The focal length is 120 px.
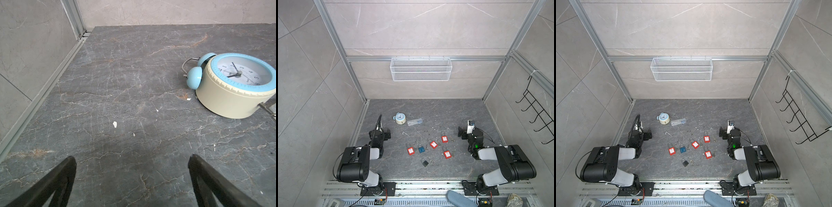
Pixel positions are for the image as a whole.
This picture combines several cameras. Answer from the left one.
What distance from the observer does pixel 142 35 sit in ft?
1.068

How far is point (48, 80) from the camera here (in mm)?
303

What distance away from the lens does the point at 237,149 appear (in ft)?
0.517

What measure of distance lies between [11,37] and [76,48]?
0.162 meters

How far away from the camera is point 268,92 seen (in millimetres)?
139

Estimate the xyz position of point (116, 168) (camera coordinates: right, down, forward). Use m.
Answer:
(-0.028, 0.076, 0.149)

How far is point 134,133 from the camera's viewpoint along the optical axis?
0.173 metres

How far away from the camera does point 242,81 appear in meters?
0.155

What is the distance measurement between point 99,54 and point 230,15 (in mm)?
391

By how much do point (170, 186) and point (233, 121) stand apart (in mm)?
129

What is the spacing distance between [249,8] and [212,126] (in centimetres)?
37.6

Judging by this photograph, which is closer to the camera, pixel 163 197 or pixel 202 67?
pixel 163 197

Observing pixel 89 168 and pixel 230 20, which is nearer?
pixel 89 168

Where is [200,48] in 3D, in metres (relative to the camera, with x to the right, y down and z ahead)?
(0.148, -0.122, 0.279)

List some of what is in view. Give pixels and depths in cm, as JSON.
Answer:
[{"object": "alarm clock", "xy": [226, 100], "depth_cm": 15.7}]

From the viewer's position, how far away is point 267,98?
0.145 metres

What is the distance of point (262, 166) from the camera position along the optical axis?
0.147 metres

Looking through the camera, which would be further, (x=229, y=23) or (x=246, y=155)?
(x=229, y=23)
